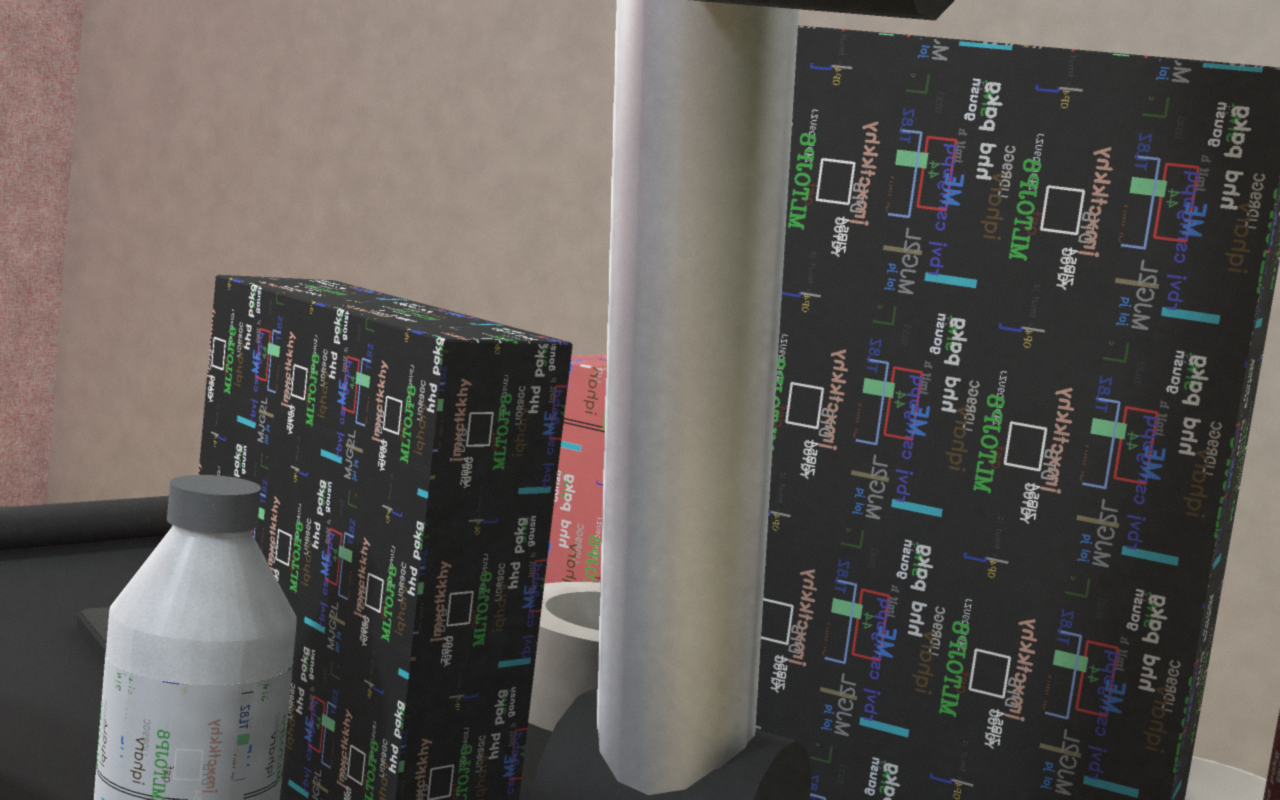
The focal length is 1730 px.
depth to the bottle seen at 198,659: 22.1 inches
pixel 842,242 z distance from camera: 24.7 inches
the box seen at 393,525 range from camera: 23.9 inches
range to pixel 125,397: 168.1 inches
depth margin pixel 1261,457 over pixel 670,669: 93.1 inches
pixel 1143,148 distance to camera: 22.8 inches
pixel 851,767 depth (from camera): 25.3 inches
